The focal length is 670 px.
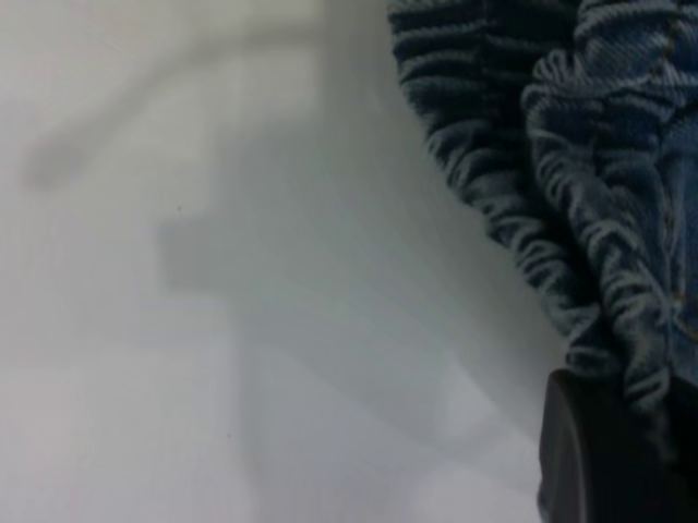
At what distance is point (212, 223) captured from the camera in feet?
0.621

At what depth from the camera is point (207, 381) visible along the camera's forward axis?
0.663 ft

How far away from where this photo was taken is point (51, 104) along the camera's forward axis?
0.592 feet

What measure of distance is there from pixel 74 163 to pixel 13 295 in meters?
0.043

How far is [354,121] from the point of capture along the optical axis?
18.3cm

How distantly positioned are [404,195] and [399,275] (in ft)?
0.076

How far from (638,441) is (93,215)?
15.1cm

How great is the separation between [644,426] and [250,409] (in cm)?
12.6

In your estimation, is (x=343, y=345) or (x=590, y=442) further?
(x=343, y=345)

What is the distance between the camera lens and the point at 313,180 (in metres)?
0.187

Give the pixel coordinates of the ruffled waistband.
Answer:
(566, 197)

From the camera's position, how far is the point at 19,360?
0.653 ft

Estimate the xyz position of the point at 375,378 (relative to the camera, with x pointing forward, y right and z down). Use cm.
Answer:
(20.2, 0.6, 3.3)

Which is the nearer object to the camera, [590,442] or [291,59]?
[590,442]

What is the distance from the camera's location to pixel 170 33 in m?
0.177

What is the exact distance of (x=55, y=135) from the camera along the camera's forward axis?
0.183 meters

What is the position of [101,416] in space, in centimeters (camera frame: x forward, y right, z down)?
(20.4, -7.7, 4.5)
